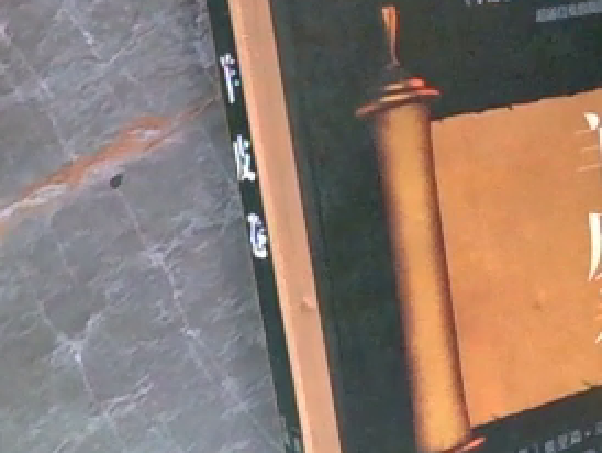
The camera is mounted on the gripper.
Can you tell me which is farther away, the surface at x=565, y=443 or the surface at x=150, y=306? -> Probably the surface at x=565, y=443.
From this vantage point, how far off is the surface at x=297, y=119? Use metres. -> It's roughly 0.146 m from the lens.
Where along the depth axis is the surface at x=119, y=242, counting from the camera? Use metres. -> Maybe 0.146 m.
